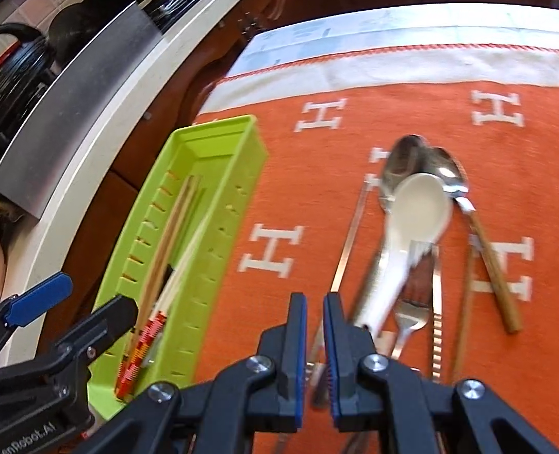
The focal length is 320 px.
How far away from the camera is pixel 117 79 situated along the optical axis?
0.392 metres

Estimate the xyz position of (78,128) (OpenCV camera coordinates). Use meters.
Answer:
(-0.281, -0.131, 0.355)

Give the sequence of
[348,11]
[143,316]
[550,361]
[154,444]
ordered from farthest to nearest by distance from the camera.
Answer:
[348,11], [143,316], [550,361], [154,444]

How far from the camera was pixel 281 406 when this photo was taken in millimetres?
70

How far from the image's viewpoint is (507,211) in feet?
0.590

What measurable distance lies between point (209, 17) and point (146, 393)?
0.554 meters

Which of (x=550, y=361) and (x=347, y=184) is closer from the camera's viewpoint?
(x=550, y=361)

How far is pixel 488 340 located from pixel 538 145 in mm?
162

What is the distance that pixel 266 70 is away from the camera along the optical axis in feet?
1.314

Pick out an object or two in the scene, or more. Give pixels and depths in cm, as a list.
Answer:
- fork (410, 307): 18.4 cm
- ladle-shaped spoon (417, 215): 19.6 cm

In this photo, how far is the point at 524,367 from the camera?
13.2 cm

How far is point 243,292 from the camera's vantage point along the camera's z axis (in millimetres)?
251

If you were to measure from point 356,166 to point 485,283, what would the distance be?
14.2 centimetres

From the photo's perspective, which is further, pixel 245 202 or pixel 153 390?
pixel 245 202

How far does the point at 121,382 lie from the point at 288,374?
0.829 feet

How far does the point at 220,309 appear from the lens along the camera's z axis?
0.254m

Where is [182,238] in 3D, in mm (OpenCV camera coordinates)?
(-98, 12, 309)

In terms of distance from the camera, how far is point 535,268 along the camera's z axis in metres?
0.154
